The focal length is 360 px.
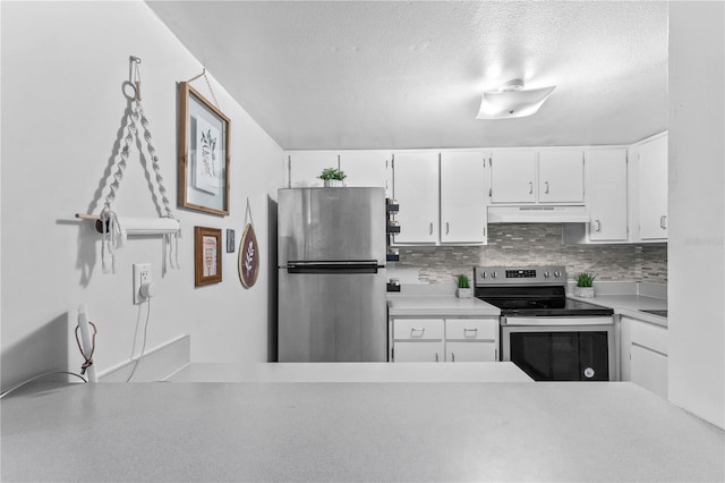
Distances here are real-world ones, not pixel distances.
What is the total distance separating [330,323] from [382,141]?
1461mm

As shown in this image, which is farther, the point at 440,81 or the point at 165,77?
the point at 440,81

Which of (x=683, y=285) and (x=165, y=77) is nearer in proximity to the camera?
(x=683, y=285)

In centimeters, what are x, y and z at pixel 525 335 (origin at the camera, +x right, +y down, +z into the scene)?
(120, 69, 266)

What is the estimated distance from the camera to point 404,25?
1.36m

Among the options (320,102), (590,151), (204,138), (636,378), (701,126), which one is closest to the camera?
(701,126)

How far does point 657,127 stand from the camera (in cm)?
257

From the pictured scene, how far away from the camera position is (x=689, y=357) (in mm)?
557

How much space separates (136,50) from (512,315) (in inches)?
105

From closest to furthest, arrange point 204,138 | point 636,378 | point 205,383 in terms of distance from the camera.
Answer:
point 205,383
point 204,138
point 636,378

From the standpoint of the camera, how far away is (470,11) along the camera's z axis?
1.28 meters

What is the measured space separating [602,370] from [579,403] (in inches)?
99.0

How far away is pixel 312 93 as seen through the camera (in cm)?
195

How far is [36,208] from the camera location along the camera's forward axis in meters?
0.80

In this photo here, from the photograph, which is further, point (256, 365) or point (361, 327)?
point (361, 327)

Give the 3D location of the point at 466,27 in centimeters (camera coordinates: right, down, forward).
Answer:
(40, -82, 137)

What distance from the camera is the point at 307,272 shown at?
2576mm

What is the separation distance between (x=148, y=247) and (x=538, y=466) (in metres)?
1.24

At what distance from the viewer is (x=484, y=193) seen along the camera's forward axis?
3027 millimetres

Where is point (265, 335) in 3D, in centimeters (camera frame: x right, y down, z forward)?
(-69, 67, 255)

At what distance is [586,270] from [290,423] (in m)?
3.46

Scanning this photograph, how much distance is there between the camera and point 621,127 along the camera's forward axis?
2.55 meters

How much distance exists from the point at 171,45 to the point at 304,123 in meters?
1.09
